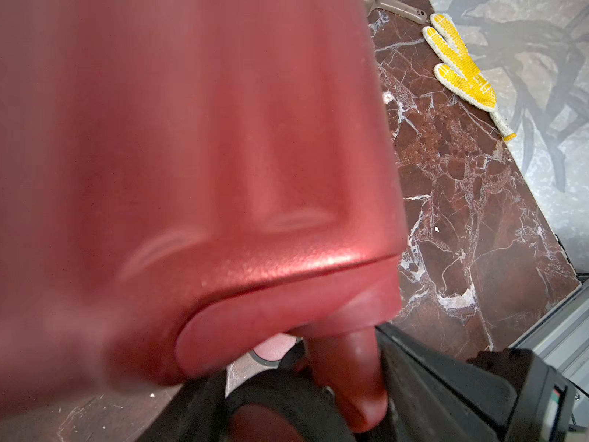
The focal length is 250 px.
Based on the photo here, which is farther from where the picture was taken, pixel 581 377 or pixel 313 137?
pixel 581 377

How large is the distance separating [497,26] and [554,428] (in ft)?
1.82

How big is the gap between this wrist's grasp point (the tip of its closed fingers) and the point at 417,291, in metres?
0.28

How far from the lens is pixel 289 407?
0.07 meters

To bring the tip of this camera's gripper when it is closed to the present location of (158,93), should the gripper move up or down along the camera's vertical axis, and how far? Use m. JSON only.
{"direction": "up", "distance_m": 0.081}

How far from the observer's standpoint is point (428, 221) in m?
0.35

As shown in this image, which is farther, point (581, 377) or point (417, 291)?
point (581, 377)

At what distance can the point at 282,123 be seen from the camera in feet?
0.24

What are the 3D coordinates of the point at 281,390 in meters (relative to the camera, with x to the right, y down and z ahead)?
(-0.004, 0.046, 0.072)

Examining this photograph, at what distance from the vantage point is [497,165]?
0.39 metres

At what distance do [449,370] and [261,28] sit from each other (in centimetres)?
16.6

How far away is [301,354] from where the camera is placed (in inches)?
3.45

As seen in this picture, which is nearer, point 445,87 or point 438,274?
point 438,274

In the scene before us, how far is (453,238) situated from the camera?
350 mm

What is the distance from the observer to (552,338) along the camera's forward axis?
0.35 metres

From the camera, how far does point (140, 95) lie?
0.06 m

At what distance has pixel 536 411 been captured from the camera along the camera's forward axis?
0.396 ft

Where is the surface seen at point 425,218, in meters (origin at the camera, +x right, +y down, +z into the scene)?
(0.186, -0.003, 0.347)

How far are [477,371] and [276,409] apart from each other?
0.12 metres

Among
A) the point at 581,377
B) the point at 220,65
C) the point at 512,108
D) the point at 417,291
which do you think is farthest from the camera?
the point at 512,108

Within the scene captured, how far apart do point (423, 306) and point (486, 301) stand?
0.10 meters

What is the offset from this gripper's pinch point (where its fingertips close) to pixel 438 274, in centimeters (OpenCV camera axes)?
(19.6, 1.9, 24.0)

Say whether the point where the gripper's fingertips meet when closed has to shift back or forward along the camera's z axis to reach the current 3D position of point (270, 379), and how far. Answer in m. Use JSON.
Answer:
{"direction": "back", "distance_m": 0.019}

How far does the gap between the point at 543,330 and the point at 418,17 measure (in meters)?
0.50

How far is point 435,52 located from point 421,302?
38.3 cm

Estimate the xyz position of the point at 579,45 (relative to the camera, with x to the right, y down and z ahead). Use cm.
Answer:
(40.9, -23.5, 34.1)

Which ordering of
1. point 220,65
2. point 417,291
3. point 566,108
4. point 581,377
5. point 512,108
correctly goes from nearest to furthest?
point 220,65, point 417,291, point 581,377, point 566,108, point 512,108
